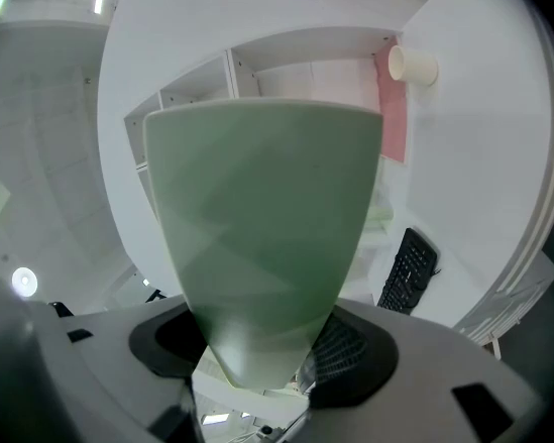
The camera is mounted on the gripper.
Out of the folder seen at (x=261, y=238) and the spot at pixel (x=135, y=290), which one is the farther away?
The spot at pixel (x=135, y=290)
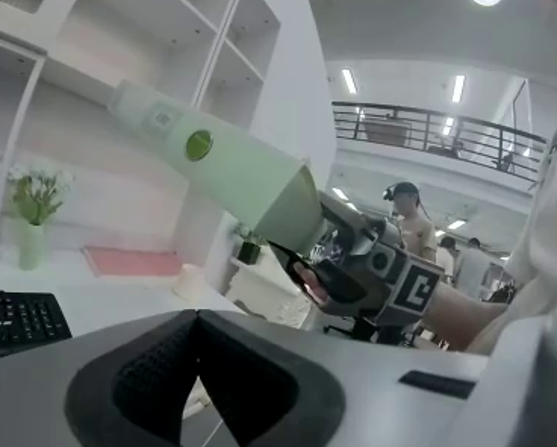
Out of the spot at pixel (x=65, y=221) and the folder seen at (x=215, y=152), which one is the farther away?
The spot at pixel (x=65, y=221)
